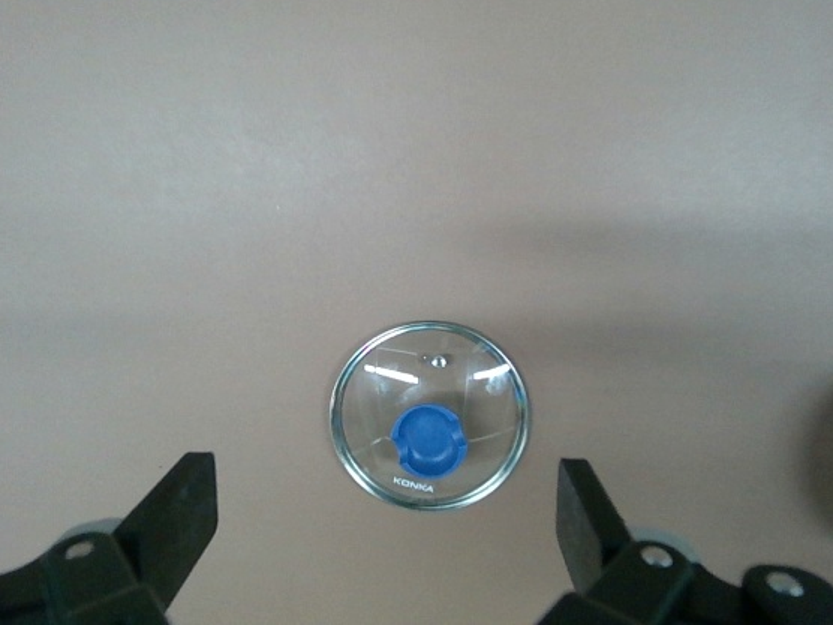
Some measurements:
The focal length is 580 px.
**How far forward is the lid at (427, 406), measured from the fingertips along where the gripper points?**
289 millimetres

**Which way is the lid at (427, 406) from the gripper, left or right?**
right

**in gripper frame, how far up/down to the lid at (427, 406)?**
down: 70 millimetres

